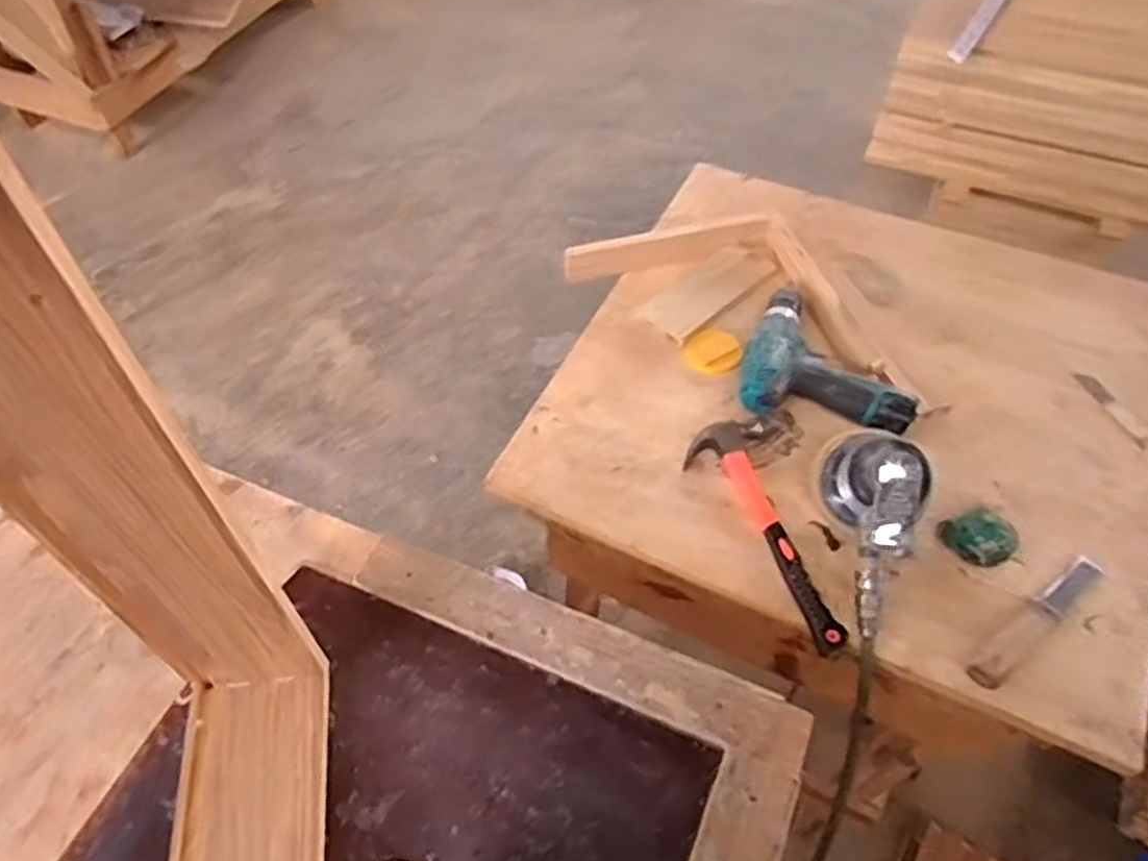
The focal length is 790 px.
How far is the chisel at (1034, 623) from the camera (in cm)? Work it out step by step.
Edge pixels: (974, 682), (1094, 563)
Actual span ≈ 16.4 cm
Apparent span = sqrt((1094 - 974)^2 + (682 - 563)^2) = 169 px
Distance from the camera = focal length * actual span / apparent span = 790 * 16.4 / 169 = 76.7 cm
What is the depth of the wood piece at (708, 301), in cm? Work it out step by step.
Edge pixels: (656, 329), (760, 255)
Actual span ≈ 16.6 cm
Apparent span = sqrt((760 - 656)^2 + (329 - 255)^2) = 128 px
Distance from the camera = focal length * actual span / apparent span = 790 * 16.6 / 128 = 102.5 cm
